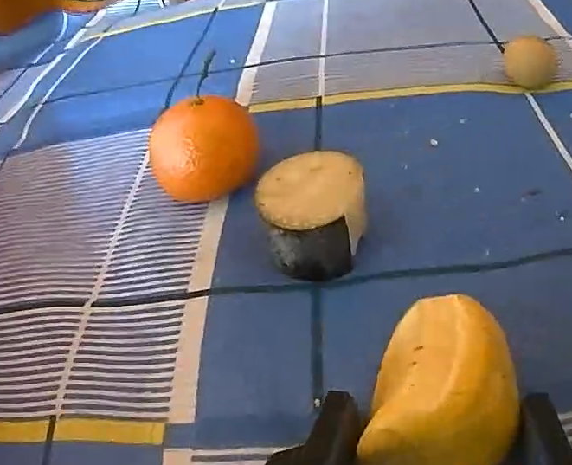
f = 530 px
The estimated depth of point (485, 343) from the camera is 100mm.
The nearer to the camera, of point (364, 44) and point (462, 410), is point (462, 410).
Point (343, 222) sits 150mm from the camera.
Taking depth into account, point (485, 343) and point (270, 138) are 147mm apart.
Point (462, 410) lies at a distance from point (364, 44) of about 230mm.
The distance from the camera to point (270, 138) is 224mm.
The distance between the camera and point (389, 299) comes out to 150mm.
